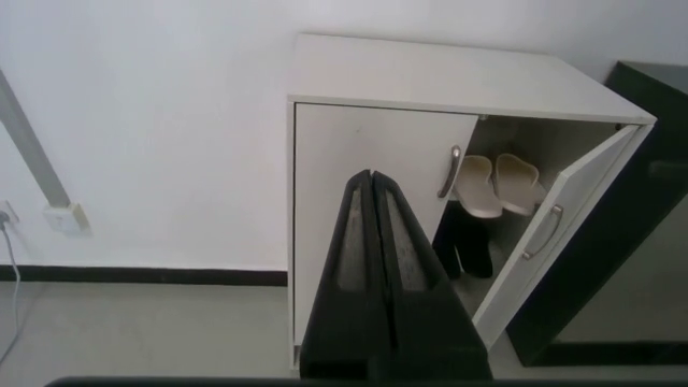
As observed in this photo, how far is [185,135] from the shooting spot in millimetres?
705

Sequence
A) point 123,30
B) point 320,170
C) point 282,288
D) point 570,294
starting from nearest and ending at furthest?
point 320,170 → point 123,30 → point 570,294 → point 282,288

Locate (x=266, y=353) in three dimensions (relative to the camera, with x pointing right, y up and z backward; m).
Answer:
(-0.192, -0.394, -0.888)

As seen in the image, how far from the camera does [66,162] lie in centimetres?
73.0

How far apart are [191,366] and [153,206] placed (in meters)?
0.397

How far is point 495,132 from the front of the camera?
0.745m

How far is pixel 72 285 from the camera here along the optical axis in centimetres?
95.8

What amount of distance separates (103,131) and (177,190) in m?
0.184

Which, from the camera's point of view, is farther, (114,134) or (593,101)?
(114,134)

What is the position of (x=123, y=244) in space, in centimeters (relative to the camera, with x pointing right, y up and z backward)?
(-55.7, -11.8, -89.0)

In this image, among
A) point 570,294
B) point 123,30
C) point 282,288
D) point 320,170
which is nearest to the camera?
point 320,170

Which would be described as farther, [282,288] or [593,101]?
[282,288]

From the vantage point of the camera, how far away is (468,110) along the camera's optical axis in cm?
42.7

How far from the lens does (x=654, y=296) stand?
0.752 meters

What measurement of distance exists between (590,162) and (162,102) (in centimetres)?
70.7

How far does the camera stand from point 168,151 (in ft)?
2.376

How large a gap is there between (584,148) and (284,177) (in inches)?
22.24

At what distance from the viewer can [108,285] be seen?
3.179 ft

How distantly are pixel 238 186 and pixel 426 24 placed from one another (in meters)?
0.506

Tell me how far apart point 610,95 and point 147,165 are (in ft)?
2.771

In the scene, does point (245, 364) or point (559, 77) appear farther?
point (245, 364)

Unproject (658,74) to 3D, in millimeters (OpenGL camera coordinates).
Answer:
(561, 218, -611)

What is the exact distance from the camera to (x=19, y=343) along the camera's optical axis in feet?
2.798
